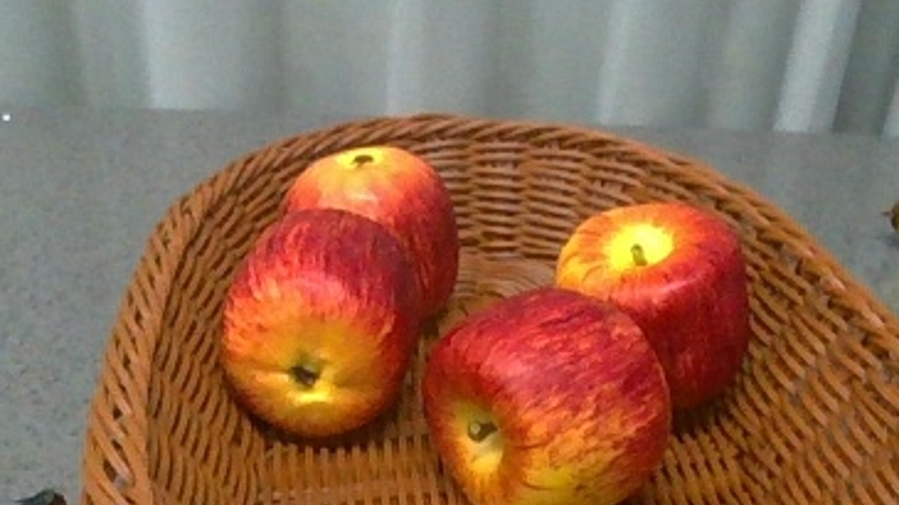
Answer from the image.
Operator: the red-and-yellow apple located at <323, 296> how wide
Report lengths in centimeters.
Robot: 6.2 cm
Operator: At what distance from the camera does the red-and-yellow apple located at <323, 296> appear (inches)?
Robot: 11.8 in
